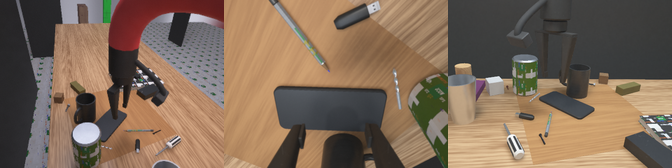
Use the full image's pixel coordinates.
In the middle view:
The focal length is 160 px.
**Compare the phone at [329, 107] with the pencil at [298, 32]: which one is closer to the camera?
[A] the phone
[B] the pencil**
[B]

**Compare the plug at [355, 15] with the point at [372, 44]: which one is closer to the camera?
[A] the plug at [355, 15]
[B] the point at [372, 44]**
[A]

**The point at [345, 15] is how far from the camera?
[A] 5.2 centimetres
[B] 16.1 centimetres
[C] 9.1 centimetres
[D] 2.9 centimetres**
[B]

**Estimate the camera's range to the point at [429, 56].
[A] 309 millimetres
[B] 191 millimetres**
[B]

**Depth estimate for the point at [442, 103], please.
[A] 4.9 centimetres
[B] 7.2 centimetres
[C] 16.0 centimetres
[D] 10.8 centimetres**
[C]

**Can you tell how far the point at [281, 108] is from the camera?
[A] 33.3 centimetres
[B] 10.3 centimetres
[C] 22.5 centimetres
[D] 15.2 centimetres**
[C]

